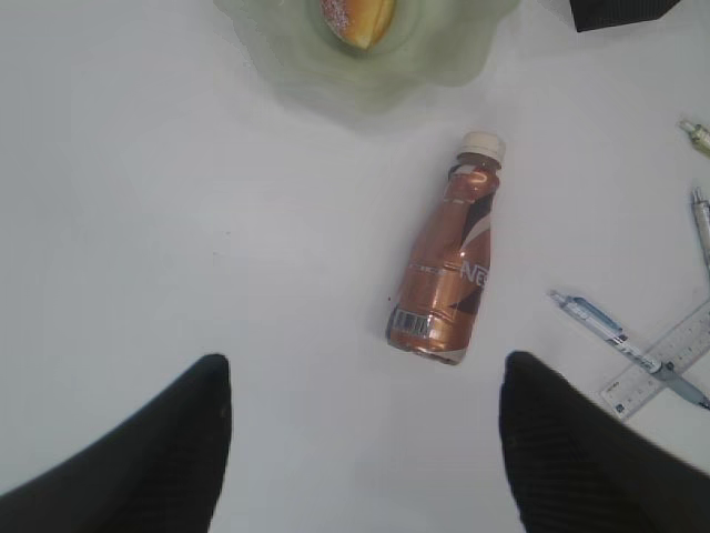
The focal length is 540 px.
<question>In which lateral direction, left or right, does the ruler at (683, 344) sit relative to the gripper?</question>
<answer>Right</answer>
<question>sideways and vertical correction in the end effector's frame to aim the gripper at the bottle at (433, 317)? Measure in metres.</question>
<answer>0.047 metres right and 0.099 metres down</answer>
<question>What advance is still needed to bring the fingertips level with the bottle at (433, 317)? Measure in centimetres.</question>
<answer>21.9 centimetres</answer>
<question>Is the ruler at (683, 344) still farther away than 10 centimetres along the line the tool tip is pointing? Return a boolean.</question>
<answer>True</answer>
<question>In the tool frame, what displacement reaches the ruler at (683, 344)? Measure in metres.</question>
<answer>0.243 metres right, 0.144 metres down and 0.261 metres forward</answer>
